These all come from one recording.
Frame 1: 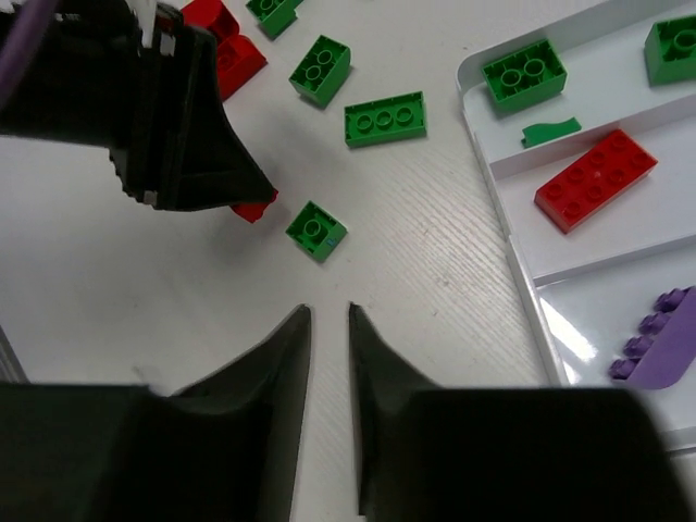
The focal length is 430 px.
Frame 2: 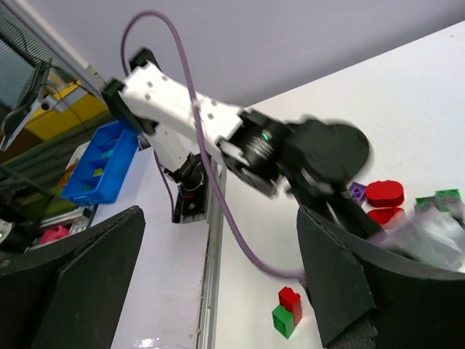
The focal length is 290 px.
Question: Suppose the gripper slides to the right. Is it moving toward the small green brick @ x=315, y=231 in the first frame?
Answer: no

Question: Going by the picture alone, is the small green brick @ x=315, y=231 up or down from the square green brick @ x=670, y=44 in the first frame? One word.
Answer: down

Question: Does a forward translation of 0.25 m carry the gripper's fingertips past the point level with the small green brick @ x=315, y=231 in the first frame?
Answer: yes

